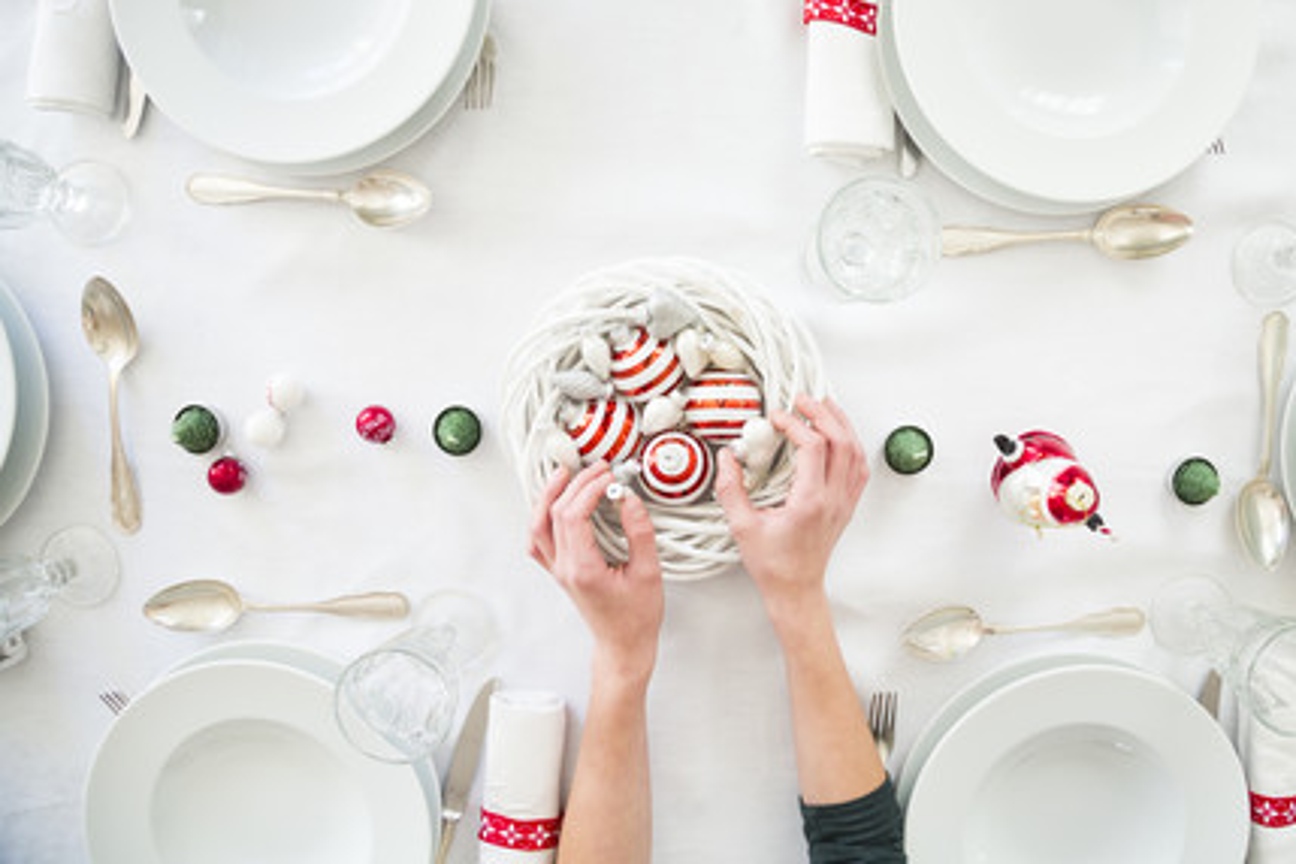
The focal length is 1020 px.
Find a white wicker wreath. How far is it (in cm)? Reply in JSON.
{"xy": [620, 306], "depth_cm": 69.8}
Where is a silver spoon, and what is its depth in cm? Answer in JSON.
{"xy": [231, 605], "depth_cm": 77.2}
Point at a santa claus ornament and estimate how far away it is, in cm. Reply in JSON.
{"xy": [1043, 484], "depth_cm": 70.2}
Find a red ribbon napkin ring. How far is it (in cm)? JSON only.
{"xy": [521, 832], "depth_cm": 73.1}
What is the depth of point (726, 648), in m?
0.780
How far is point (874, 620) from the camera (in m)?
0.786
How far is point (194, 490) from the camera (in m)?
0.782
